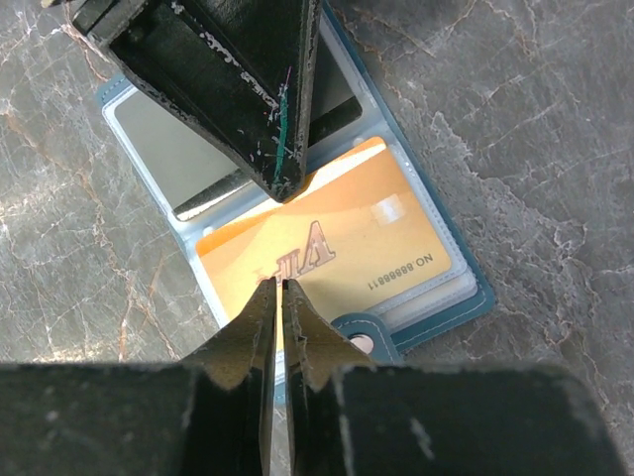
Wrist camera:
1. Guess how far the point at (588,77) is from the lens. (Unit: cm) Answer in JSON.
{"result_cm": 15.4}
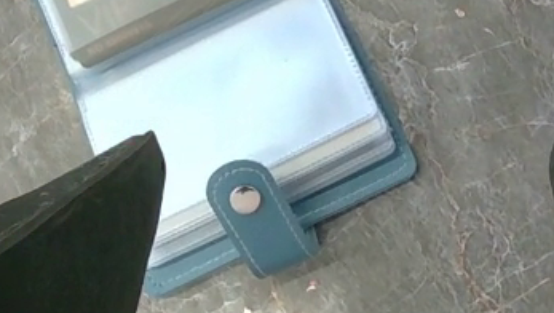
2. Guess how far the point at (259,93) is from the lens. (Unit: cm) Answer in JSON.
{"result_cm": 23.7}
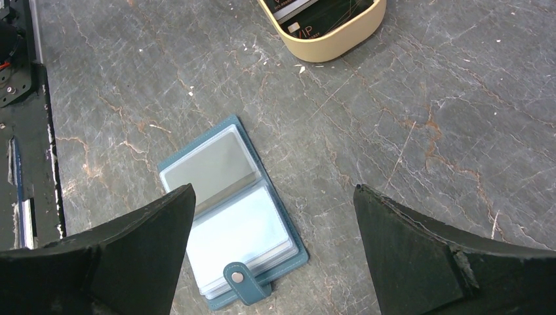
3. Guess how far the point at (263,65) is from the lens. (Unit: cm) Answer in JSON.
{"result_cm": 29.8}
